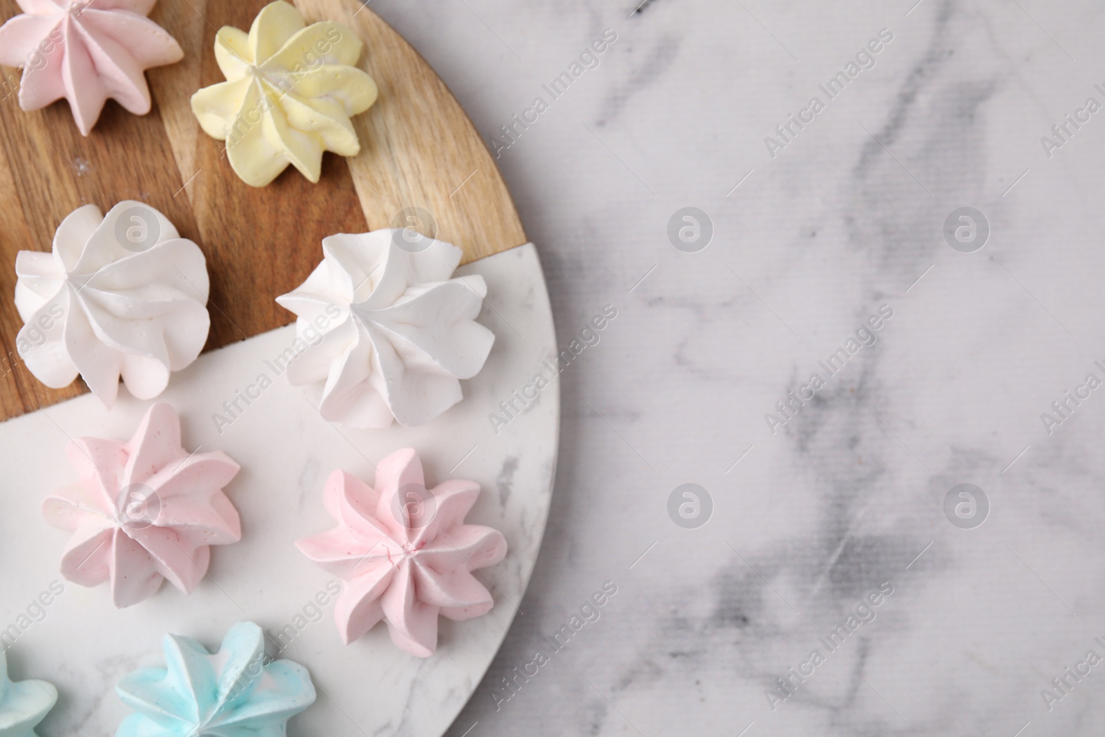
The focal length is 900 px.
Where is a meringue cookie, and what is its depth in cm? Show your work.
Pixel: (387, 329)
Edge pixels: (367, 427), (402, 230)
Size in the image = sqrt((402 - 367)^2 + (427 - 230)^2) = 200 px
True size ≈ 4.5 cm
Distance from the camera = focal length * true size / size in the image = 900 * 4.5 / 200 = 20.2 cm
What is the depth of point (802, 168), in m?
0.234
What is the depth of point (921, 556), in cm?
23.4
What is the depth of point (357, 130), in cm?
21.5
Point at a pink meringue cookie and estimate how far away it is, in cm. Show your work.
Pixel: (405, 552)
Edge pixels: (345, 472), (456, 620)
Size in the image = sqrt((456 - 345)^2 + (620 - 472)^2) = 185 px
True size ≈ 4.2 cm
Distance from the camera = focal length * true size / size in the image = 900 * 4.2 / 185 = 20.4 cm
